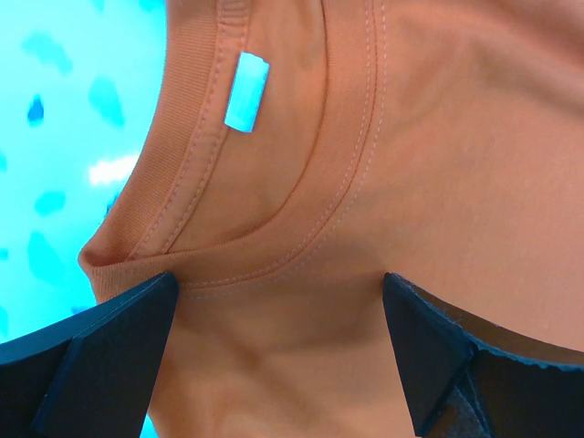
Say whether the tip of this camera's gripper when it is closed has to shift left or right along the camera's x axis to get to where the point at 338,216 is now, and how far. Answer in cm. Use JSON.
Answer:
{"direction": "right", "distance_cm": 2.4}

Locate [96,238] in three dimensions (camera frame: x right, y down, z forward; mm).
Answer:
(-78, 6, 136)

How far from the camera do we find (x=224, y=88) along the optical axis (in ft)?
0.43

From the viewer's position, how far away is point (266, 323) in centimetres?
15.5

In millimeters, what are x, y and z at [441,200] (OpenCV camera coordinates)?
(60, -9, 149)

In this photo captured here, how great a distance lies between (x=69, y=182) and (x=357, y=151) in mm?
115

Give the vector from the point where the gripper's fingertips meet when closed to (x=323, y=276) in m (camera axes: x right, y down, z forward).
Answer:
(0.019, -0.002, 0.002)

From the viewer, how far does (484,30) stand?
0.13 m

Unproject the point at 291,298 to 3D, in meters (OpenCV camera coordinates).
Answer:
(-0.003, 0.033, 0.153)

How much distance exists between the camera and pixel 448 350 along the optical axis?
3.40 inches

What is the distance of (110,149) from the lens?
0.14 metres

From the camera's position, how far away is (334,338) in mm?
160

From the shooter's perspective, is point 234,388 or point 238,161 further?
point 234,388

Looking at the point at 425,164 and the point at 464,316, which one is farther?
the point at 425,164

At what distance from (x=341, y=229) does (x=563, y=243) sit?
3.99 inches

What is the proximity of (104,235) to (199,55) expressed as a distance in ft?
0.25

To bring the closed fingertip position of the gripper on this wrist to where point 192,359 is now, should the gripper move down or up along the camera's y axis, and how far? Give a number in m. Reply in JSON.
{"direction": "down", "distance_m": 0.035}

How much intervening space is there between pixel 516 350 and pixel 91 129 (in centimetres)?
15.4

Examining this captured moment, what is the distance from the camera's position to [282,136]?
0.458 ft

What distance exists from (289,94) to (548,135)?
0.11m

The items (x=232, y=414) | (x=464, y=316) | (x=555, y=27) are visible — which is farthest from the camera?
(x=232, y=414)

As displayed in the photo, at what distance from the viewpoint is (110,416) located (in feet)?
0.31

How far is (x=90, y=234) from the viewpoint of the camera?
0.15m

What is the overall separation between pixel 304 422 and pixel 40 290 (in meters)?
0.13

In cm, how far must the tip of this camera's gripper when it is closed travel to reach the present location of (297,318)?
2.0

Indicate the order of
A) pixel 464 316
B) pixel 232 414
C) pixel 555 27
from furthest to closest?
1. pixel 232 414
2. pixel 555 27
3. pixel 464 316
